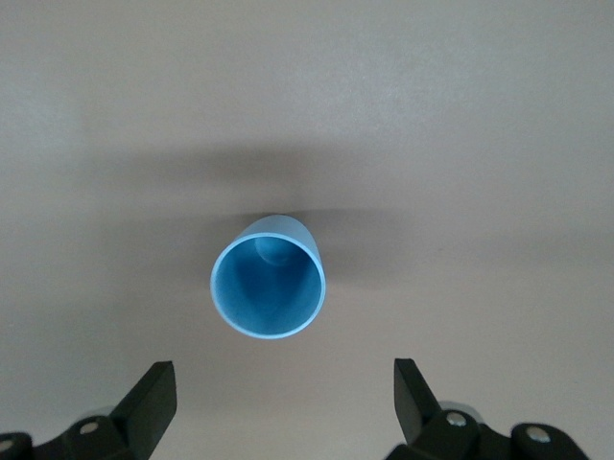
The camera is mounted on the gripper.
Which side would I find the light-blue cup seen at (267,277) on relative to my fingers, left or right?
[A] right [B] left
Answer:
[B]
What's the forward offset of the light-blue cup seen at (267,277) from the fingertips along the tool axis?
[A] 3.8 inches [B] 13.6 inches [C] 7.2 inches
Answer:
[C]
